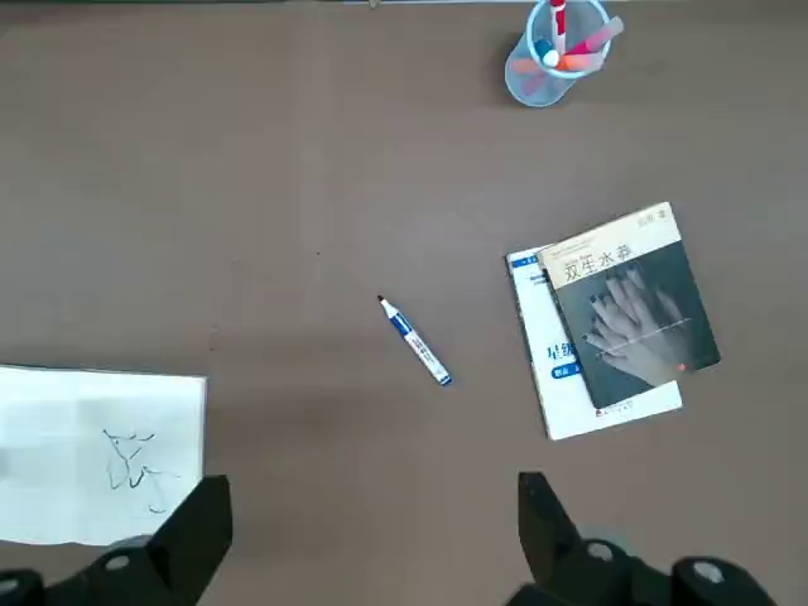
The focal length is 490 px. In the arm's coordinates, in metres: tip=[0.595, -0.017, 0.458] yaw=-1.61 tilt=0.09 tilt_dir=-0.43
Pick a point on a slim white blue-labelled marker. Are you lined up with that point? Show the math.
Slim white blue-labelled marker: pixel (402, 325)
Going straight down, the gripper lands at: (387, 339)
Offset right in the picture ≈ 0.017 m
Offset up in the picture ≈ 0.018 m
Picture right, in the arm's axes = (cos(yaw), sin(yaw)) = (cos(-1.61), sin(-1.61)) = (-0.039, -0.999)
Picture up, in the arm's axes = (-sin(yaw), cos(yaw)) = (0.999, -0.039)
Move = offset right × picture right + offset up × picture up = 0.017 × (-0.039, -0.999) + 0.018 × (0.999, -0.039) = (0.017, -0.018) m
Goal = tip + move = (0.595, -0.017) + (0.017, -0.018) = (0.612, -0.035) m
Length of the move = √(0.017² + (-0.018)²) = 0.025 m
Lined up (within 0.02 m)? 0.025 ≥ 0.02, so no
